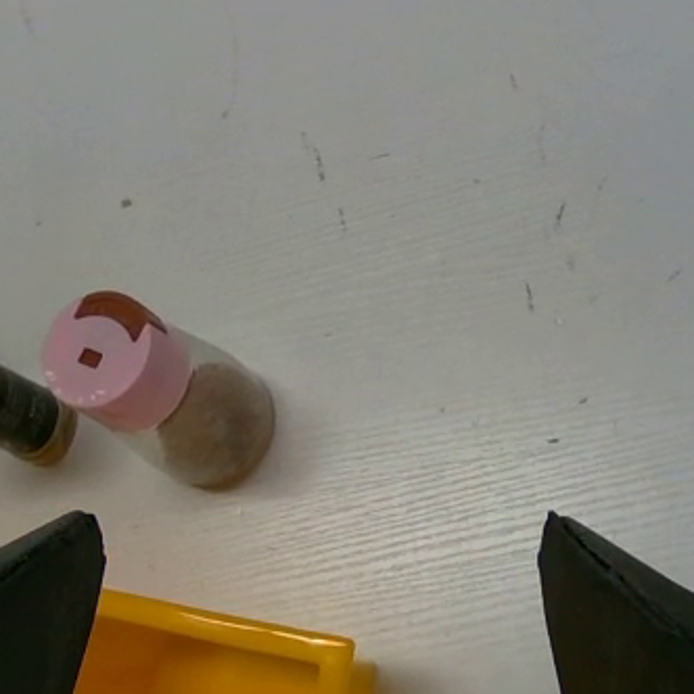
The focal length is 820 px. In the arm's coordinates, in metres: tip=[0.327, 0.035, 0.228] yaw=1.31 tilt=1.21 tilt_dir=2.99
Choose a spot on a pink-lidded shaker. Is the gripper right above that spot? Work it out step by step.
Pink-lidded shaker: pixel (155, 394)
Going straight down, the gripper lands at: (476, 628)
Offset right in the picture ≈ -0.105 m
Offset up in the picture ≈ 0.081 m
Picture right, in the arm's axes = (cos(yaw), sin(yaw)) = (cos(1.31), sin(1.31)) = (0.258, 0.966)
Picture up, in the arm's axes = (-sin(yaw), cos(yaw)) = (-0.966, 0.258)
Move = offset right × picture right + offset up × picture up = -0.105 × (0.258, 0.966) + 0.081 × (-0.966, 0.258) = (-0.105, -0.081) m
New position = tip + move = (0.327, 0.035) + (-0.105, -0.081) = (0.222, -0.046) m
Length of the move = √((-0.105)² + (-0.081)²) = 0.133 m
Lined up (within 0.02 m)? 0.133 ≥ 0.02, so no
